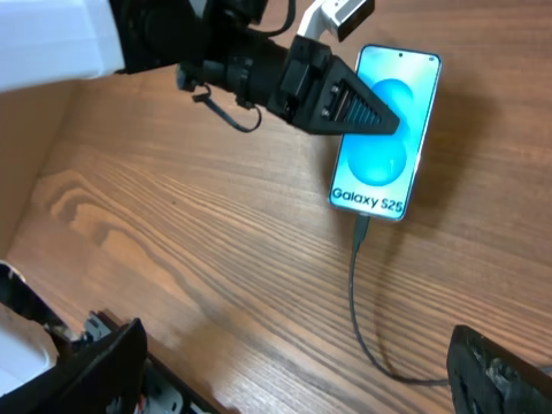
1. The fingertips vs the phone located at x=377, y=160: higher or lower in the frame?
lower
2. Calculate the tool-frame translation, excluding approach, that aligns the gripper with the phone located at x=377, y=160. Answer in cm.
7.0 to the right and 2.9 down
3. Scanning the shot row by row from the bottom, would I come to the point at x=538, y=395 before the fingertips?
yes
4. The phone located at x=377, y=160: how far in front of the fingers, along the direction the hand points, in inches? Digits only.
9.7
